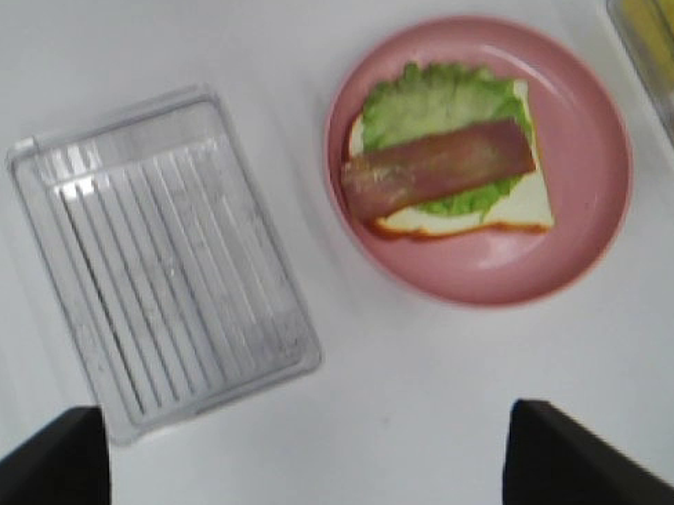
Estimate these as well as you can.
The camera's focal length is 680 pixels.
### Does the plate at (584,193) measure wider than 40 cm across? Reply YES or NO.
NO

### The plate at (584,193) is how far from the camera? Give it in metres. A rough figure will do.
Looks like 0.48 m.

